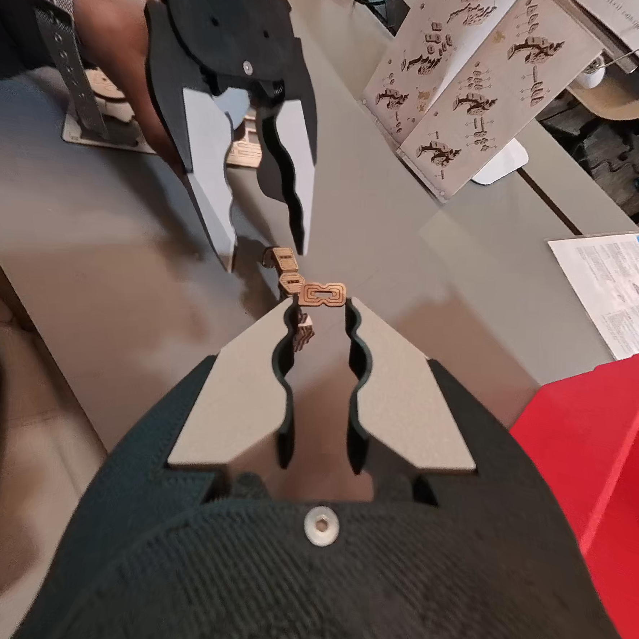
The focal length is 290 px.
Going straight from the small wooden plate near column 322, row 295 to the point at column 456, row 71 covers 0.319 meters.
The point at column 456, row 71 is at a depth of 0.307 meters.
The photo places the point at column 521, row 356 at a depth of 0.297 meters.
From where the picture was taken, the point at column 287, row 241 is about 0.267 meters away.
